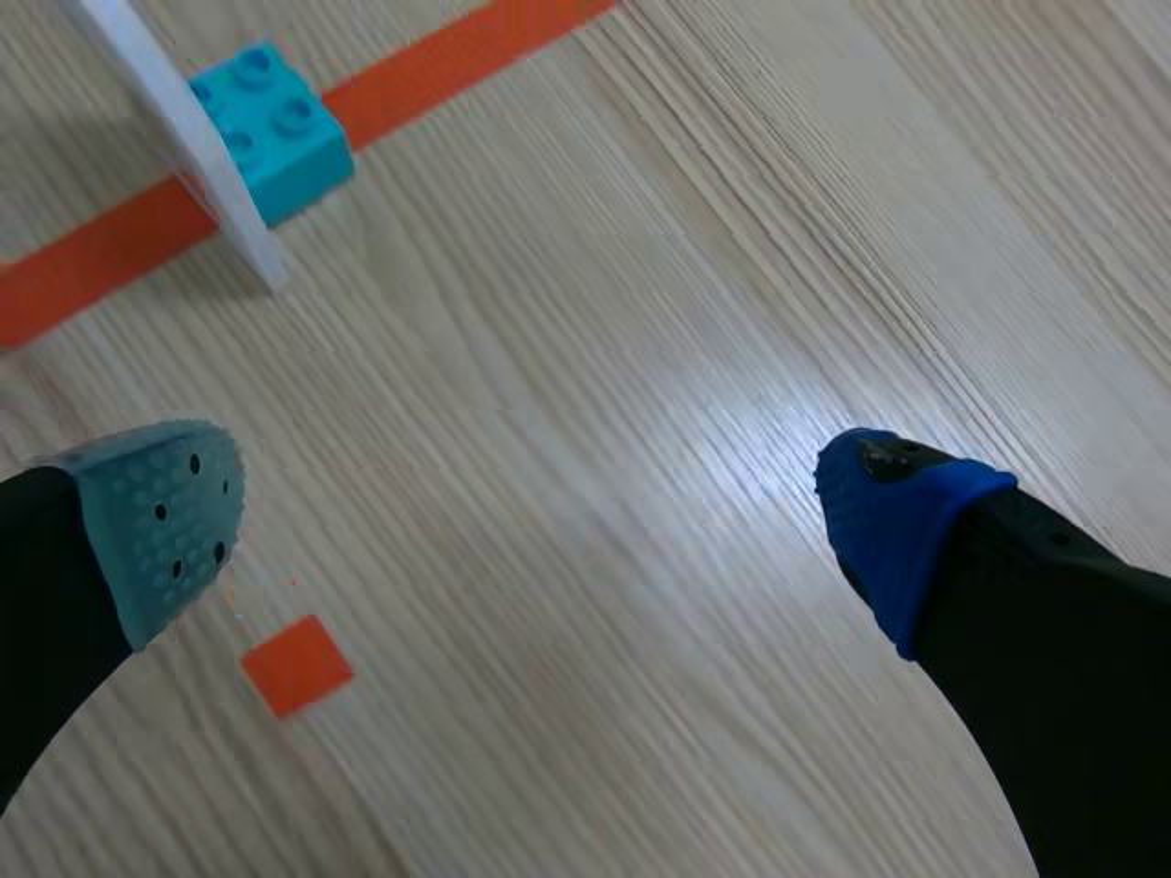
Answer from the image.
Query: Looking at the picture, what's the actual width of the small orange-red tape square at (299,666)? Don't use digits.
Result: two centimetres
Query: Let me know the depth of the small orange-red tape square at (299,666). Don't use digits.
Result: eighteen centimetres
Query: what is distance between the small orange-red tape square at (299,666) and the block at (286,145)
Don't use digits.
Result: thirteen centimetres
